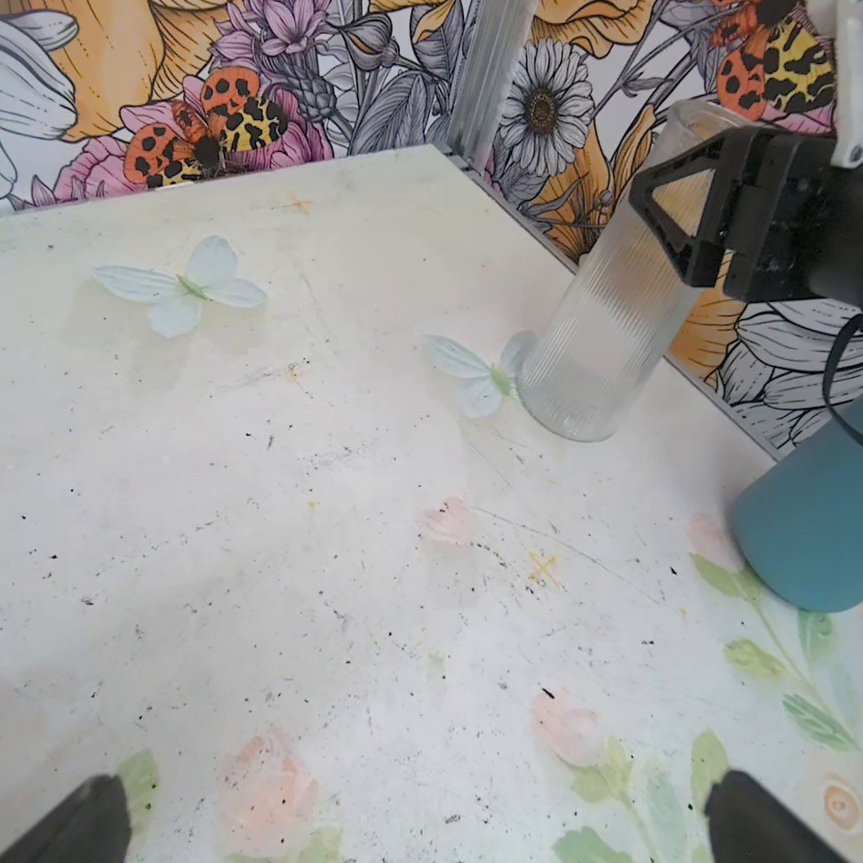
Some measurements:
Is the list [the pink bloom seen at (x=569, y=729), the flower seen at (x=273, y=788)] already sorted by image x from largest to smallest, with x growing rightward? yes
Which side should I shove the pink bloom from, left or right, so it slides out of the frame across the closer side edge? left
